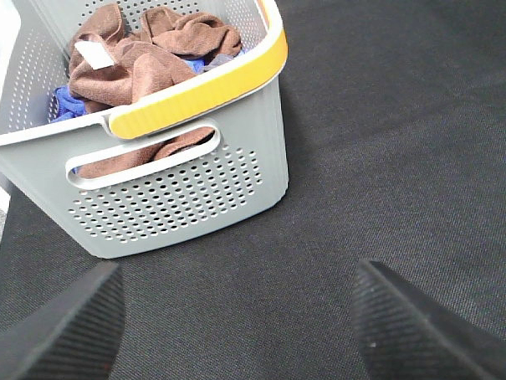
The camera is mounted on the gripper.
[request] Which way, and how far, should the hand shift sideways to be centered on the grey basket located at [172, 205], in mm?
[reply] 56 millimetres to the left, roughly.
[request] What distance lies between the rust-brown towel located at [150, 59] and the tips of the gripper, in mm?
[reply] My estimate: 341 millimetres.
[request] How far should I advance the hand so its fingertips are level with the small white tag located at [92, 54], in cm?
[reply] Roughly 31.2 centimetres.
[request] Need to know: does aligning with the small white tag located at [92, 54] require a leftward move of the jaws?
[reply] yes
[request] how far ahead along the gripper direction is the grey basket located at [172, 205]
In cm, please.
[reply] 24.6 centimetres in the pointing direction.
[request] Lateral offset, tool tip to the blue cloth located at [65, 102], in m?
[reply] 0.197 metres to the left.
